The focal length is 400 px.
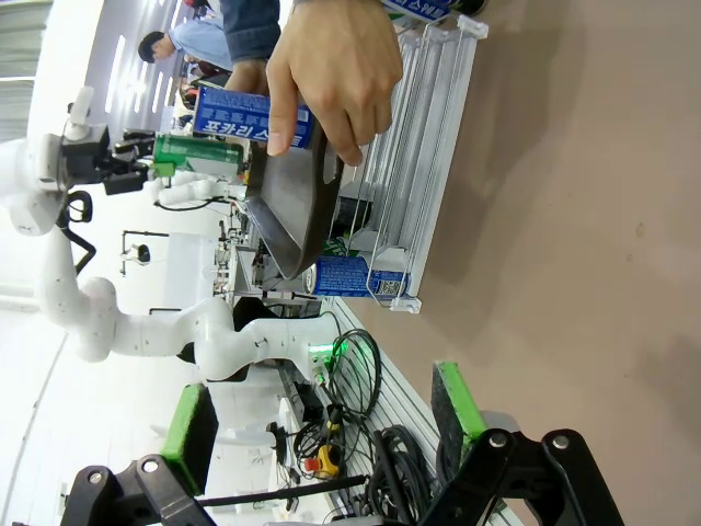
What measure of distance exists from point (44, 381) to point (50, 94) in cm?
277.0

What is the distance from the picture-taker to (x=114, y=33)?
3.427 m

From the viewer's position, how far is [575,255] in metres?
0.303

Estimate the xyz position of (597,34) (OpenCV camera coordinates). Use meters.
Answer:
(0.222, -0.214, 0.264)

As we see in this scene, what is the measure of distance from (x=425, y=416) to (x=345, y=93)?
0.614m

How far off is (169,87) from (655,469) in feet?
25.127

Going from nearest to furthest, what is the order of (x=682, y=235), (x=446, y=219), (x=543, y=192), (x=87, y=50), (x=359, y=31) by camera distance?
(x=682, y=235) < (x=359, y=31) < (x=543, y=192) < (x=446, y=219) < (x=87, y=50)

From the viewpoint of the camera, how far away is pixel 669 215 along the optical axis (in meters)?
0.220

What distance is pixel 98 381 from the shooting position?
304.3 centimetres

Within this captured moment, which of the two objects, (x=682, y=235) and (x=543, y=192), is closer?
(x=682, y=235)

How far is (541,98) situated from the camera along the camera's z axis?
33.6 centimetres

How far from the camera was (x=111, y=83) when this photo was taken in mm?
3857

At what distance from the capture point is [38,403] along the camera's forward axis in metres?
2.535

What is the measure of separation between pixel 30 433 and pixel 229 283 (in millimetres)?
2167

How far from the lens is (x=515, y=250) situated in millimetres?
369

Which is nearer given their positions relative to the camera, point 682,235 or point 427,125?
point 682,235

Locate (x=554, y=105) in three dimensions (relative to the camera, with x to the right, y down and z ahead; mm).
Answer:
(192, -157, 321)

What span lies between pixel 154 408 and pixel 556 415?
3519mm

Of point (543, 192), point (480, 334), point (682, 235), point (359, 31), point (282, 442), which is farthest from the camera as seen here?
point (282, 442)

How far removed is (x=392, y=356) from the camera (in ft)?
1.872

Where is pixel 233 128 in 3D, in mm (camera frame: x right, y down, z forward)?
(-129, -156, 404)

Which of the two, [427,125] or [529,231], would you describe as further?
[427,125]

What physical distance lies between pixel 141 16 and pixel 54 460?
539.6 cm
